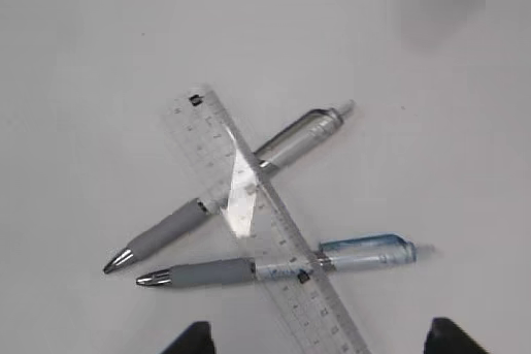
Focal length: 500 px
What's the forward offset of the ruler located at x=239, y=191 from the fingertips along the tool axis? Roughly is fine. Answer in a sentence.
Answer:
In the pointing direction, the distance still to close between the jaws and the ruler is 15 cm.
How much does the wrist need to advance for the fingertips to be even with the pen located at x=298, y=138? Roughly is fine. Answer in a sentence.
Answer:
Along the gripper's pointing direction, the pen located at x=298, y=138 lies ahead of the fingertips by 15 cm.
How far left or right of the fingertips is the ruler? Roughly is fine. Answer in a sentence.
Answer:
The sideways correction needed to align the end effector with the ruler is 4 cm to the left.
